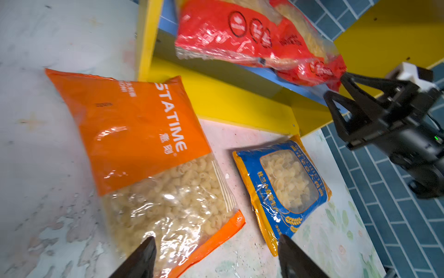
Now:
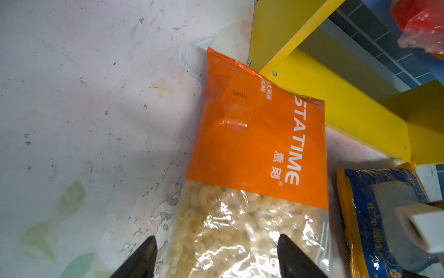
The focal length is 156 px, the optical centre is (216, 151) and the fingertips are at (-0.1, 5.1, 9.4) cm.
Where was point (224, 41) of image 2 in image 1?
[105, 71]
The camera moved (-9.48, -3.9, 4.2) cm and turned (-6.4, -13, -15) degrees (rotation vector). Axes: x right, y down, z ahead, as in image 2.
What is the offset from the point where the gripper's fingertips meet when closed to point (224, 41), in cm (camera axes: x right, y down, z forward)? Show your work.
In image 1: (105, 71)
Lens distortion: small
With the camera's turn undone = (105, 71) rotated by (6.4, 13, 15) degrees = (170, 37)
Parallax in x = 170 − 224 = -54 px
Pixels from centre = 170 − 216 = -46 px
Depth = (focal length × move right − pixels from centre × move ahead) ÷ parallax = (156 × (-9.48) − (-46) × 4.2) ÷ (-54) = (-1478.88 − (-193.2)) ÷ (-54) = -1285.68 ÷ (-54) = 23.8 cm
Right of the camera ≈ 1.3 cm
Down from the camera ≈ -15.7 cm
From the fingertips = (right, down, depth) − fingertips = (1.3, -15.7, 23.8) − (-0.1, 5.1, 9.4) = (1.4, -20.8, 14.4) cm
Between the fingers? no
